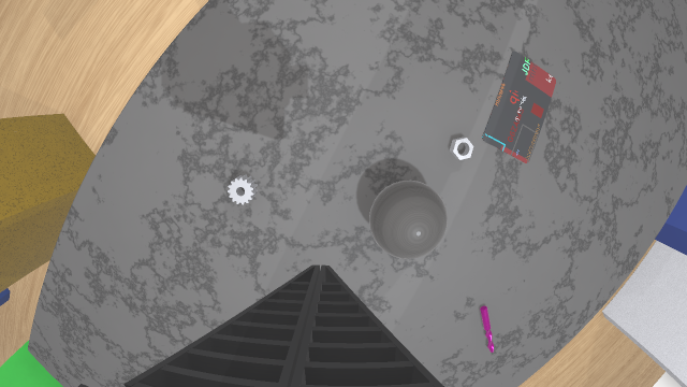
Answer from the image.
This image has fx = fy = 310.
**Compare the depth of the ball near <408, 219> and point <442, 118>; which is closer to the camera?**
ball near <408, 219>

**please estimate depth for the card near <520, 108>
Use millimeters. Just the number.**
232

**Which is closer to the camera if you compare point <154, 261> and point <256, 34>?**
point <256, 34>

